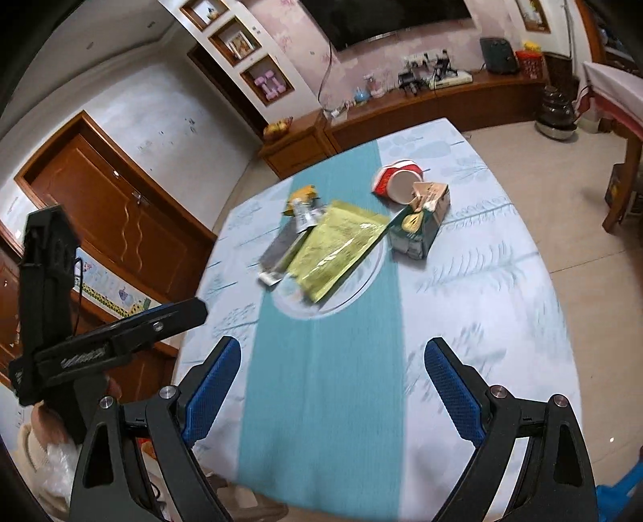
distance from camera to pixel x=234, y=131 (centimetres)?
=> Approx. 320.9cm.
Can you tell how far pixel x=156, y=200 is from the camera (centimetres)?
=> Approx. 213.4cm.
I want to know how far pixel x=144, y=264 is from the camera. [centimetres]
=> Approx. 198.5cm.
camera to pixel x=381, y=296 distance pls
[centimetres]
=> Approx. 32.7cm.
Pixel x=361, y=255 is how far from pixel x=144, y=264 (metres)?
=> Approx. 2.474m.
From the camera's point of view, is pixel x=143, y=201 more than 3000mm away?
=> Nope.
